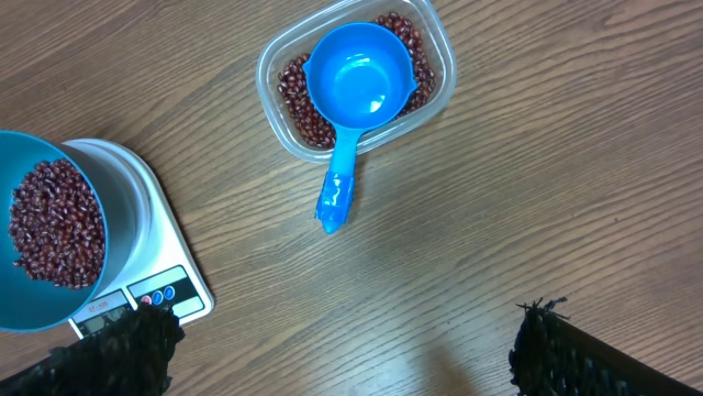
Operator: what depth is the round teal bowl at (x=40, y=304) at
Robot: It's roughly 32.5 cm from the lens.
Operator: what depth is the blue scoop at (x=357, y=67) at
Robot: It's roughly 32.6 cm from the lens.
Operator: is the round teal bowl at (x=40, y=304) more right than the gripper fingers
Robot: No.
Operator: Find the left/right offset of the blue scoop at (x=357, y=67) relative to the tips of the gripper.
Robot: Maybe 0.6 cm right.
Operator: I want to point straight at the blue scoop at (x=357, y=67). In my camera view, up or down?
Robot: Up in the wrist-cam view.
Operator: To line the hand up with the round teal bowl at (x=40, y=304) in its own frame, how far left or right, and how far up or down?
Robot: Move the gripper 28.6 cm left and 15.4 cm down.
